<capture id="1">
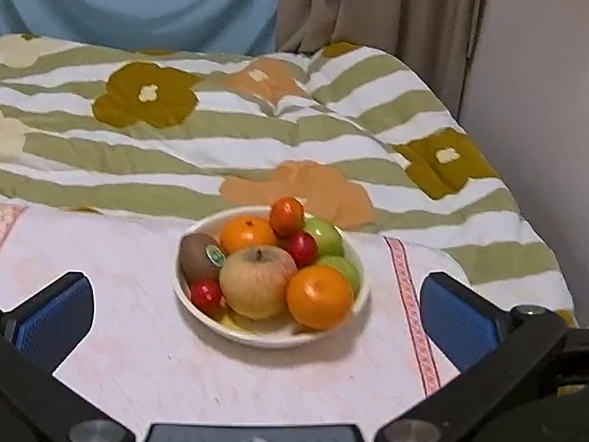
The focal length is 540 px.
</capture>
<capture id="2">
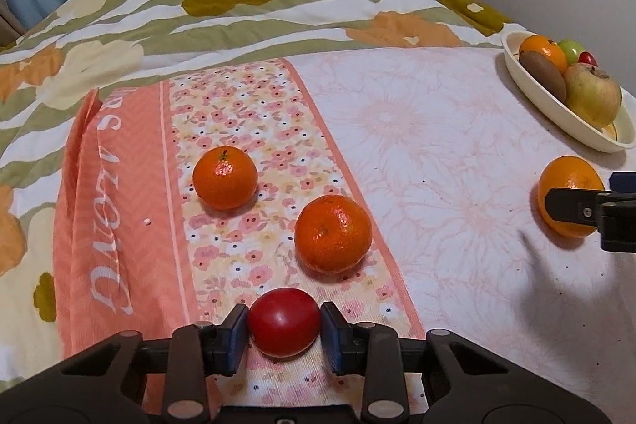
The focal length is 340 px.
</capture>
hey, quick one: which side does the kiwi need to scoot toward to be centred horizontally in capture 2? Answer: left
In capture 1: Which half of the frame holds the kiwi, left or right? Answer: left
